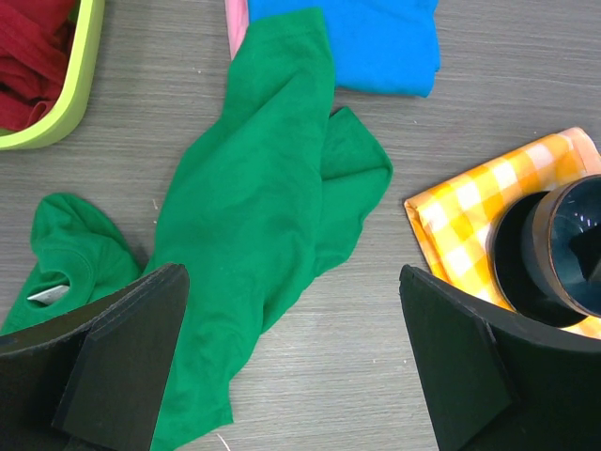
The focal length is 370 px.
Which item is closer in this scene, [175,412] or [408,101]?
[175,412]

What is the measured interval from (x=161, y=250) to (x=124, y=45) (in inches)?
8.63

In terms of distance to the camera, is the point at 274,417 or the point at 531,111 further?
the point at 531,111

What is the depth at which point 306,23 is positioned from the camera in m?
0.316

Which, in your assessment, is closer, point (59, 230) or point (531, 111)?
point (59, 230)

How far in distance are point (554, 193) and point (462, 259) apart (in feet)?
0.355

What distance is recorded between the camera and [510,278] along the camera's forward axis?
15.06 inches

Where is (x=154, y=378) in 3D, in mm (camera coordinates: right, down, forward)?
(-46, 47, 114)

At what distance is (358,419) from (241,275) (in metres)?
0.199

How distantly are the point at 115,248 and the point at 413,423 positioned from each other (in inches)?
13.60

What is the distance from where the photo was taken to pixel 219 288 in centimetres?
31.7

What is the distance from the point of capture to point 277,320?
37.2cm

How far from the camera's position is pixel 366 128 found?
404mm

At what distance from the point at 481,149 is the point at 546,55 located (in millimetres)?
155

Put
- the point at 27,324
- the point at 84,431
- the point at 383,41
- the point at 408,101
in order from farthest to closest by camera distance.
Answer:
the point at 408,101, the point at 383,41, the point at 27,324, the point at 84,431

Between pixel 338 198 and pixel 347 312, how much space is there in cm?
11.9

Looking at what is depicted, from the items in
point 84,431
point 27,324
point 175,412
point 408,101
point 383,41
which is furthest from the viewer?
point 408,101

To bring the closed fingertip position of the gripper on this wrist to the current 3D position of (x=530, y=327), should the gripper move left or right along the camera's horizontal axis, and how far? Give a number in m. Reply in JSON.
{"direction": "right", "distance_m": 0.055}

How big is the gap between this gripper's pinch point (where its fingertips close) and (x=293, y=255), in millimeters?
192

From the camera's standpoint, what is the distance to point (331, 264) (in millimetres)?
377

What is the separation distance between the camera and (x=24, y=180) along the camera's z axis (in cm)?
34.4

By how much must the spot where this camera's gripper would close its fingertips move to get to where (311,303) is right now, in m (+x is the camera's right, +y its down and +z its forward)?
(0.013, 0.059, 0.230)

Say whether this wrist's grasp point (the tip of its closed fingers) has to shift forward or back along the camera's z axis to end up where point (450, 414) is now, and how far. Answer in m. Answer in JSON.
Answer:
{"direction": "back", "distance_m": 0.048}

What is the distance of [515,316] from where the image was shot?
3.60 inches

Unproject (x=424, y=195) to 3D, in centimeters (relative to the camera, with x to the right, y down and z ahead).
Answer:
(13.0, -3.3, 38.9)

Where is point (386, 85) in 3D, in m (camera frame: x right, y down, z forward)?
(0.085, -0.143, 0.369)

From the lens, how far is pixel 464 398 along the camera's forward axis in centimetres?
9.3
